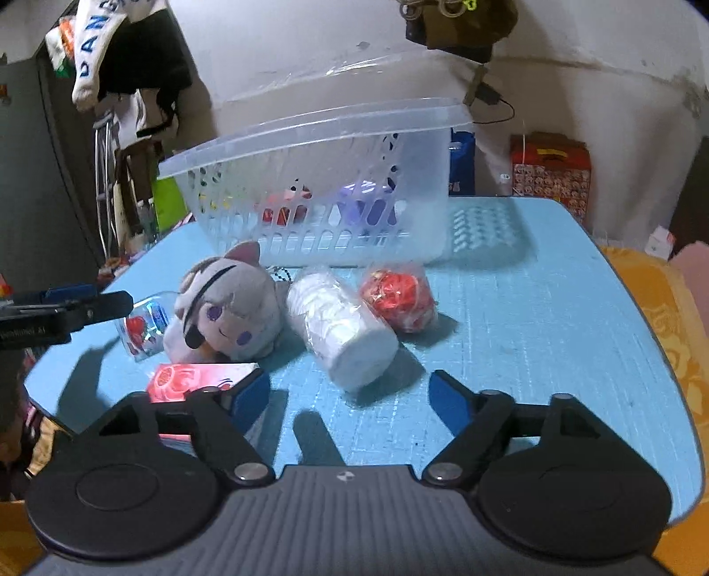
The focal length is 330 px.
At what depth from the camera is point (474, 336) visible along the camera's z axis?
198mm

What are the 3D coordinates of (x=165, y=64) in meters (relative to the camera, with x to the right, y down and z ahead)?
(-0.665, -0.831, 0.825)

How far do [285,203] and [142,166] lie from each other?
1.447m

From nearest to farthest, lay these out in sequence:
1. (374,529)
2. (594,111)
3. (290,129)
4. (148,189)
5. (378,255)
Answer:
(374,529) < (290,129) < (378,255) < (594,111) < (148,189)

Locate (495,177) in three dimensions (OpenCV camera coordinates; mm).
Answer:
(456, -373, 918)

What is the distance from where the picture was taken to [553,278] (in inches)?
9.02

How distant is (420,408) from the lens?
163mm

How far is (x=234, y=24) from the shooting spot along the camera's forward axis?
819 millimetres

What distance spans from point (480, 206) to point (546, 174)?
26.56 inches

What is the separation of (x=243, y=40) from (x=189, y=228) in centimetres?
88.0

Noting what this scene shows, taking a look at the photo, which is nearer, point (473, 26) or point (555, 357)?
point (555, 357)

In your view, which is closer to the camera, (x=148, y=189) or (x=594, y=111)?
(x=594, y=111)

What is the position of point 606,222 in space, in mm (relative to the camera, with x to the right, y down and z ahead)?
(870, -252, 852)

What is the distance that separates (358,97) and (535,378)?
100.3 cm

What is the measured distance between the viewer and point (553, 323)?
19.2cm

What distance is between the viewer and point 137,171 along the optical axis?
1.259 meters

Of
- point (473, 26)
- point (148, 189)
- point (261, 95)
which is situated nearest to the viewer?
point (473, 26)

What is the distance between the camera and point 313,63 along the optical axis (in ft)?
2.844

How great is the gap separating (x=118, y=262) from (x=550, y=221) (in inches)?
62.08

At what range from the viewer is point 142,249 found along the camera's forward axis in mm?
1260

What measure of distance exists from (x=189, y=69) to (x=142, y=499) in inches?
56.25

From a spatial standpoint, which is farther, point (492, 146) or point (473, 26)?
point (492, 146)

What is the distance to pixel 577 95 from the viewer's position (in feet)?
2.192
